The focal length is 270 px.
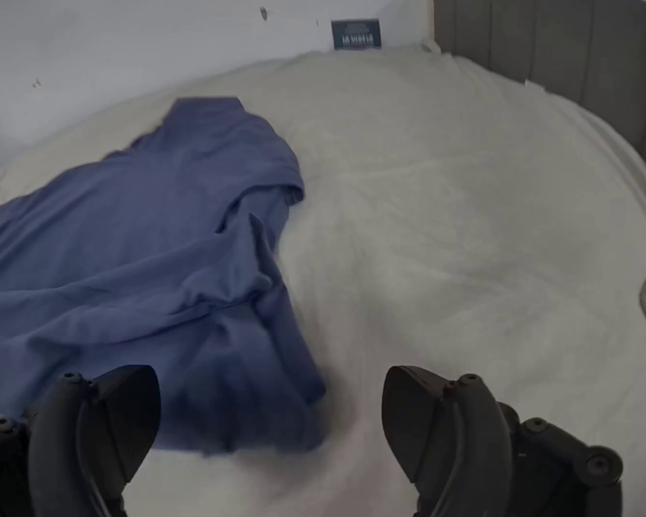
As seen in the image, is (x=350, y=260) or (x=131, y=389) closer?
(x=131, y=389)

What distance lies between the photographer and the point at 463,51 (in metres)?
0.583

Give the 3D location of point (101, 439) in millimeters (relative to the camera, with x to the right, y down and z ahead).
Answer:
(-66, 60, 54)

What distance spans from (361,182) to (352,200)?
0.079 feet

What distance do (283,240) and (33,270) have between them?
0.264 meters

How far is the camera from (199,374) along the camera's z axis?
0.151 metres

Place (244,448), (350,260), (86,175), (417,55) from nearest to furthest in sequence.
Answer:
1. (244,448)
2. (350,260)
3. (86,175)
4. (417,55)

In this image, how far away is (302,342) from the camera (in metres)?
0.151

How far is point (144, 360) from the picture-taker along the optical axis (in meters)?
0.152

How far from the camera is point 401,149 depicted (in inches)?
9.99

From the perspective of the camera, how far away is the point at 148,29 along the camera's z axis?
56.6 centimetres

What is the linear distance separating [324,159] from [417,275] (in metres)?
0.145

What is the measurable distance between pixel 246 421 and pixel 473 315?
142 mm

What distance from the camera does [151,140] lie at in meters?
0.293

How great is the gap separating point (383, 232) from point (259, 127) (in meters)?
0.194

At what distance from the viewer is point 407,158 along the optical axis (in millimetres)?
245

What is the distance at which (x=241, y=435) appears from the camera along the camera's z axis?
131 millimetres

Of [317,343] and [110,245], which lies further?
[110,245]

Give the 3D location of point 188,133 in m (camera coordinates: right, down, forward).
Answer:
(-0.163, -0.156, 0.289)

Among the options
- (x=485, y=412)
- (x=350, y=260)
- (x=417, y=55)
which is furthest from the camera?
(x=417, y=55)

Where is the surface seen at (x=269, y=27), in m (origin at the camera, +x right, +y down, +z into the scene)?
(-0.137, -0.761, 0.681)

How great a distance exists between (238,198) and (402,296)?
0.132 meters

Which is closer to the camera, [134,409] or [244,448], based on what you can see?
[134,409]
